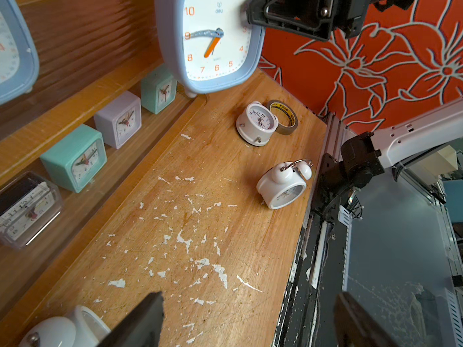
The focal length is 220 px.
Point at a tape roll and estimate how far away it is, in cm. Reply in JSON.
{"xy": [285, 130], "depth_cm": 57.5}
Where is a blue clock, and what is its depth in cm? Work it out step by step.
Location: (210, 44)
Edges: (158, 38), (263, 38)
Span in pixels = 263 − 158 = 105 px
Physical span ≈ 10.5 cm
Depth = focal length × physical span / span in pixels = 220 × 10.5 / 105 = 22.0 cm
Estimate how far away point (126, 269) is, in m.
0.289
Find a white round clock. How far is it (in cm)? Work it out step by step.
Location: (281, 186)
Edges: (263, 198), (311, 165)
Span in pixels = √((311 − 263)² + (198 − 165)²) = 58 px
Physical span ≈ 10.2 cm
Depth = focal length × physical span / span in pixels = 220 × 10.2 / 58 = 38.7 cm
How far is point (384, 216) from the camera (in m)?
0.622
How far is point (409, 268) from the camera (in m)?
0.564
